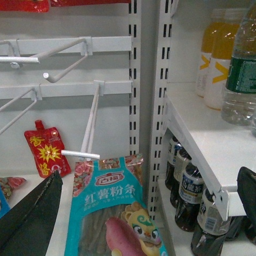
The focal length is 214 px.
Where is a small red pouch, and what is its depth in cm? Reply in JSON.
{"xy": [45, 149], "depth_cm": 58.3}
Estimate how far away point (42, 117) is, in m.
0.55
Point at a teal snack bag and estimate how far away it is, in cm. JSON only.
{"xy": [114, 213], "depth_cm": 45.0}
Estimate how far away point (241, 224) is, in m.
0.49
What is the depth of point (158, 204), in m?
0.69
